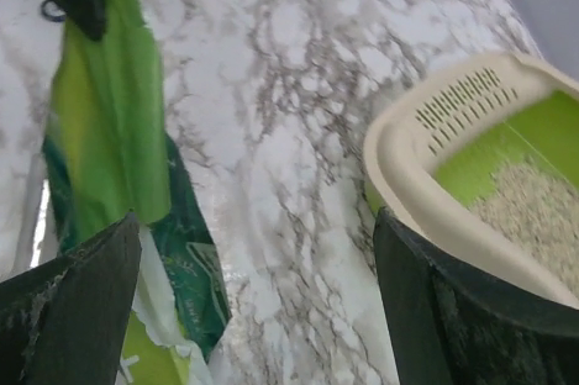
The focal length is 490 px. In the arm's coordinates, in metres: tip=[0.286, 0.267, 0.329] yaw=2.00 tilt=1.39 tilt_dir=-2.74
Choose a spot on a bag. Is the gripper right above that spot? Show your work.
Bag: pixel (112, 132)
Where the gripper would land: (212, 348)
Offset right in the picture ≈ -0.061 m
Offset up in the picture ≈ 0.070 m
Picture right, in the arm's axes = (cos(yaw), sin(yaw)) = (cos(2.00), sin(2.00)) = (-0.416, 0.909)
Picture up, in the arm's axes = (-sin(yaw), cos(yaw)) = (-0.909, -0.416)
Move = offset right × picture right + offset up × picture up = -0.061 × (-0.416, 0.909) + 0.070 × (-0.909, -0.416) = (-0.038, -0.085) m
New position = tip + move = (0.286, 0.267) + (-0.038, -0.085) = (0.248, 0.182) m
Distance to move = √((-0.038)² + (-0.085)²) = 0.093 m
Lined up (within 0.02 m)? 0.093 ≥ 0.02, so no
